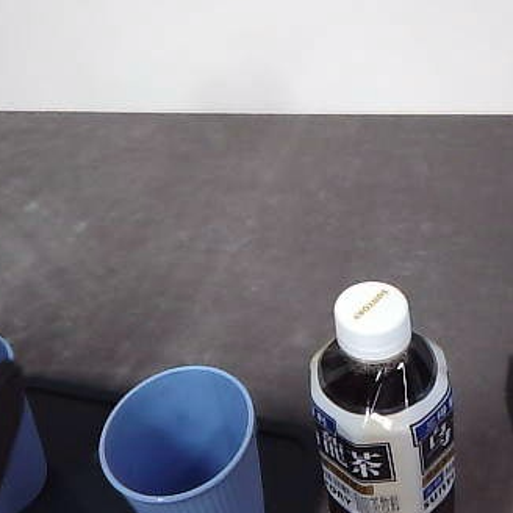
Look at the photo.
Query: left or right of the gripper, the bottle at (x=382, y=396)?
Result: Right
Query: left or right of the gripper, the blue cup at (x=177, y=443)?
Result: Left
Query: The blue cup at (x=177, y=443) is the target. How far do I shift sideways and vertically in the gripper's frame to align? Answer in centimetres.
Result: 5.2 cm left, 21.0 cm down
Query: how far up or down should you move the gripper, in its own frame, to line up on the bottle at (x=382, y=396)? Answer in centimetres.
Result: 10.3 cm down
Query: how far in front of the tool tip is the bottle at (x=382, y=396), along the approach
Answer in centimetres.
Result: About 13.6 cm
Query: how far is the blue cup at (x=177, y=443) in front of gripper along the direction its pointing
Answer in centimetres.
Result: About 23.8 cm
